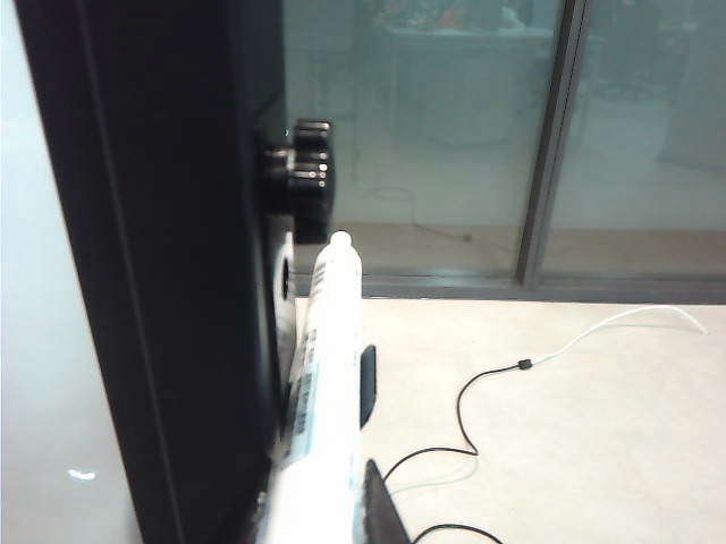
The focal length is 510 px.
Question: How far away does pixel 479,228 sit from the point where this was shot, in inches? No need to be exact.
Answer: 66 in

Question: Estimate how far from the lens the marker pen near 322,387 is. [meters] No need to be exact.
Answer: 0.11 m

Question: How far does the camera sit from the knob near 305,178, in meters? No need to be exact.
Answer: 0.09 m

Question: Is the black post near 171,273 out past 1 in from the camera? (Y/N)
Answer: Y

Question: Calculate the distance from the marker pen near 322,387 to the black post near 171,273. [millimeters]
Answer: 40 mm

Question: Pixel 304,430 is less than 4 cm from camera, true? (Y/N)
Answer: N

